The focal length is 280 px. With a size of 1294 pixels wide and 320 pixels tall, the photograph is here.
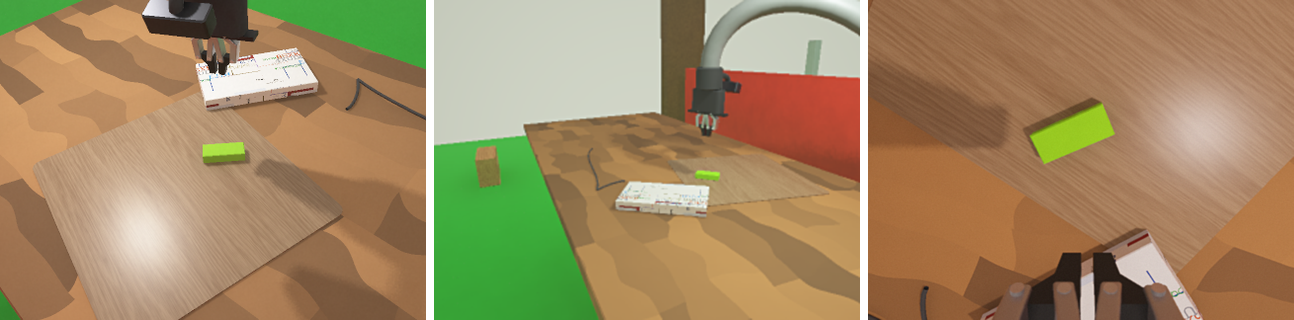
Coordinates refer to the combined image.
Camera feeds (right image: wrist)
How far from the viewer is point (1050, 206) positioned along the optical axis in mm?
234

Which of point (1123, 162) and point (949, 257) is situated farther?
point (949, 257)

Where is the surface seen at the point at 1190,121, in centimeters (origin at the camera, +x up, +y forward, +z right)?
(2.9, 20.9, 8.3)

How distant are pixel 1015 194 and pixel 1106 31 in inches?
5.78

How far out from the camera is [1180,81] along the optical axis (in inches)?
7.91

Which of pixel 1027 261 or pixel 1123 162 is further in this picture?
pixel 1027 261

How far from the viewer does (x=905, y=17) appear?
0.194 metres

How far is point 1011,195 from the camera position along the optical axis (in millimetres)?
235

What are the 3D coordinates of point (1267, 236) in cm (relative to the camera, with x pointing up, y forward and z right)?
(-6.7, 23.9, 16.2)

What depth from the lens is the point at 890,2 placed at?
0.191 meters

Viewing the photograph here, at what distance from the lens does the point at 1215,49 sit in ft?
0.635

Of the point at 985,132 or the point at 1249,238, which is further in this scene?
the point at 1249,238

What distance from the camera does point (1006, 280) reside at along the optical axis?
26.2 centimetres

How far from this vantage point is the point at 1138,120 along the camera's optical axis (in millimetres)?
210

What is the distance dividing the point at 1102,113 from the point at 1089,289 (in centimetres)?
14.9

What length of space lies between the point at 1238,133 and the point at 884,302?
362 mm

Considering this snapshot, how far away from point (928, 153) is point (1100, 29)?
0.167m
